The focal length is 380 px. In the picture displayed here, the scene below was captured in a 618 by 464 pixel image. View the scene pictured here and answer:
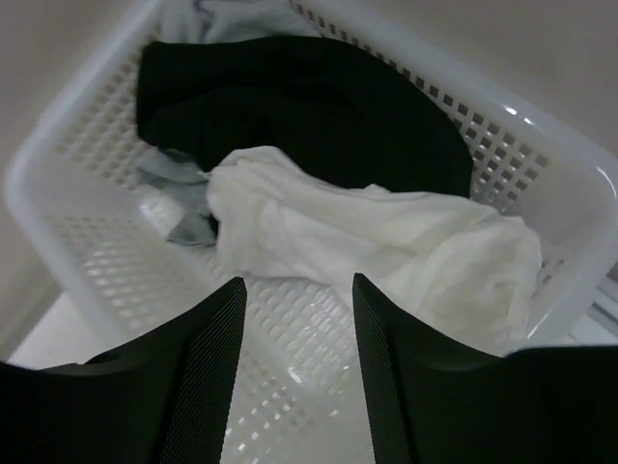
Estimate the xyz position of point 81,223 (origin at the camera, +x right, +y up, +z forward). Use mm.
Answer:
(-180, 9, 296)

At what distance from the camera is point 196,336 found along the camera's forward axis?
89 millimetres

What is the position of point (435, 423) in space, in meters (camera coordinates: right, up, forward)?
(0.018, -0.028, 0.055)

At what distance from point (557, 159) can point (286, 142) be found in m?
0.158

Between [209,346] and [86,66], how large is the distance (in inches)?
11.42

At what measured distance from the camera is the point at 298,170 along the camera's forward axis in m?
0.252

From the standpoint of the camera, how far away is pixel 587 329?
0.856ft

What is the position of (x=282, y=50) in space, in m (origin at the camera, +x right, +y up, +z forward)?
(-0.019, 0.125, 0.257)

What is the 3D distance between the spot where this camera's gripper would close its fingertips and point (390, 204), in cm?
11.8

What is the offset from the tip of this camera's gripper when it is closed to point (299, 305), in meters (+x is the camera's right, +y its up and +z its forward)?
(-0.004, -0.037, 0.157)

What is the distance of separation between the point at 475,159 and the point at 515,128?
3.9 cm

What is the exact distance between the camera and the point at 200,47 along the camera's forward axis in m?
0.271

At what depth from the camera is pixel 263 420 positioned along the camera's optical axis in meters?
0.308

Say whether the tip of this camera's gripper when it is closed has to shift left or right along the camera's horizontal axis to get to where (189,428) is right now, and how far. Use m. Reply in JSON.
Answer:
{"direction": "left", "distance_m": 0.021}

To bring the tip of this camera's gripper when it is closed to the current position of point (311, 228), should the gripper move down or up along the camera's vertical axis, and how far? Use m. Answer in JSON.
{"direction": "up", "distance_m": 0.024}

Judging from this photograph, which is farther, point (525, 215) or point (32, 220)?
point (32, 220)

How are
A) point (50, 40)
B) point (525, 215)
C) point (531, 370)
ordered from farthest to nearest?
point (50, 40)
point (525, 215)
point (531, 370)

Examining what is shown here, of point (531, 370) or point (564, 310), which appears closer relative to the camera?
point (531, 370)

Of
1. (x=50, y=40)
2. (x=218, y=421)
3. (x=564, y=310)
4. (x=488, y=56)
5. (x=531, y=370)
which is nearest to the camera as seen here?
(x=531, y=370)

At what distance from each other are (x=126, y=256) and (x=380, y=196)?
0.670ft

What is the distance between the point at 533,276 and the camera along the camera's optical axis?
197 mm

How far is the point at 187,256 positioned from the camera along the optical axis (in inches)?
13.39

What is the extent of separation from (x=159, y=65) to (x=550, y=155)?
0.875ft

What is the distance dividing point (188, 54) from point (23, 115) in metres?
0.134

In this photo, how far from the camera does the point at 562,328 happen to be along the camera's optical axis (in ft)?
0.584

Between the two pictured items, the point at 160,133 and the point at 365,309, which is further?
the point at 160,133

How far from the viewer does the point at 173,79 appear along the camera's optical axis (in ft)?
0.914
